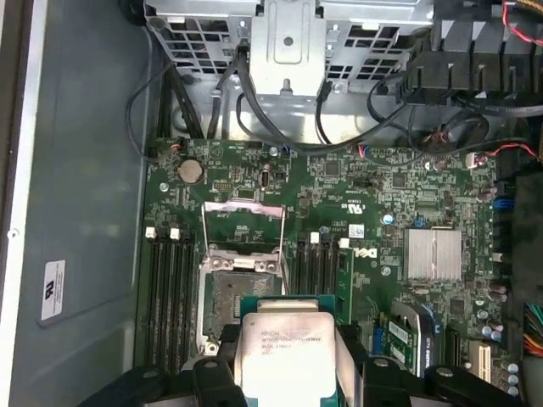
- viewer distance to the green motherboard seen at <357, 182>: 11.3 inches.
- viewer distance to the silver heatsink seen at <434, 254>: 10.9 inches.
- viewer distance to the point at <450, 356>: 10.7 inches.
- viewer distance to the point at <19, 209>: 5.7 inches.
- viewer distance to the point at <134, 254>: 11.2 inches.
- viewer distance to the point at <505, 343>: 10.8 inches.
